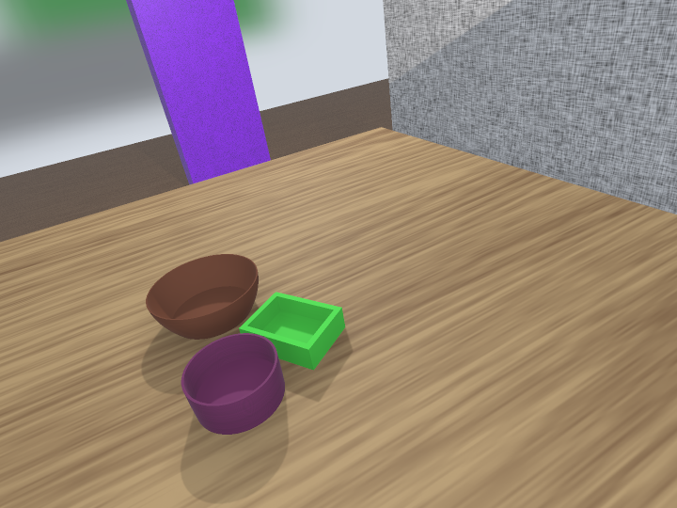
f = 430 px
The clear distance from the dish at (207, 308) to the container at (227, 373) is 32 millimetres.
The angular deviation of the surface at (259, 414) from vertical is 2 deg.
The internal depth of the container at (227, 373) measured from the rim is 25 millimetres.
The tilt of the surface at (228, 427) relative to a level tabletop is 88 deg.
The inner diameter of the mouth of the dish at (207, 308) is 102 millimetres.
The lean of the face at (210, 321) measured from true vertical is 13 deg.
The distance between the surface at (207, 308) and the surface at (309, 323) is 115 millimetres.
